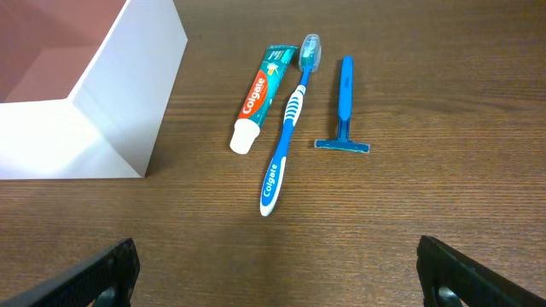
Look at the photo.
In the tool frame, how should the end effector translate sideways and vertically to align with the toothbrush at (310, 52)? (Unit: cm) 3.7 to the right, 4.8 up
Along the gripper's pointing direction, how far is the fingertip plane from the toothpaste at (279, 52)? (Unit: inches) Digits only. 9.3
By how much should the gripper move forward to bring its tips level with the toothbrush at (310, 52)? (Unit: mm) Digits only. 215
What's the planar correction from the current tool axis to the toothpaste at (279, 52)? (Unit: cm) 0.8 to the right, 4.6 up
